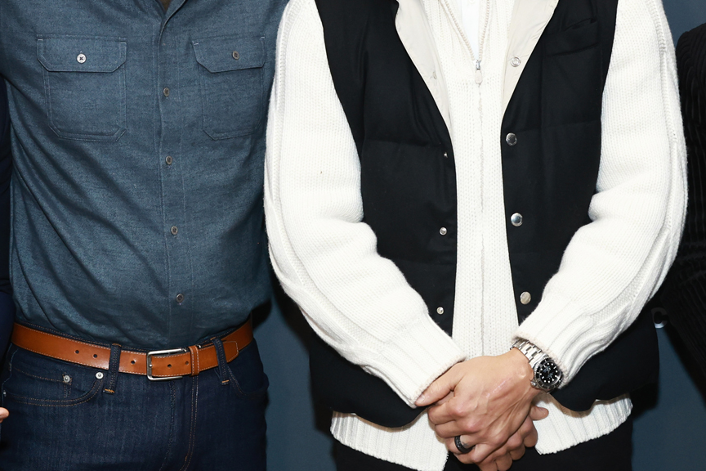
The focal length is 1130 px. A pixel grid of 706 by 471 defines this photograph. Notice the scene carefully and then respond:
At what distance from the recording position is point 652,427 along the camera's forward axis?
9.34 feet

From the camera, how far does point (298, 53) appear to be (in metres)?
2.07

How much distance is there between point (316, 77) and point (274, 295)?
820 mm

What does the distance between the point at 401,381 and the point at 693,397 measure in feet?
3.77

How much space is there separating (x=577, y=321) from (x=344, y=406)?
46 cm

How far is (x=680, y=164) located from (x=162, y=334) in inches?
40.0

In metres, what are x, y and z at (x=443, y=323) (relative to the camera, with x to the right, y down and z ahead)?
(0.16, 0.15, 2.05)

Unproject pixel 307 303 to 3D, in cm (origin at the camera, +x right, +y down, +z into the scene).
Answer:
(-8, 12, 205)

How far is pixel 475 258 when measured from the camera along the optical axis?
6.72ft

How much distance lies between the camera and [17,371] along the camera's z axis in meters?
2.25

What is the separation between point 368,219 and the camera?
6.90 feet

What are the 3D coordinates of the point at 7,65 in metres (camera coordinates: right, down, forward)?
(-0.68, -0.33, 2.19)

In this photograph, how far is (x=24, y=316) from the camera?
2.26 m

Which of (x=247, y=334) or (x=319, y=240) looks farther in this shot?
(x=247, y=334)

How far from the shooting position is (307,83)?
206 cm

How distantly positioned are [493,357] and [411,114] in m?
0.45

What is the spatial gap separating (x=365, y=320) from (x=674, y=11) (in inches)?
48.2

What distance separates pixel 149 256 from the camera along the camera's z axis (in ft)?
7.02

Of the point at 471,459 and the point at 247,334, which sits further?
the point at 247,334

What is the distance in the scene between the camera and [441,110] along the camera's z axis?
2.03 metres
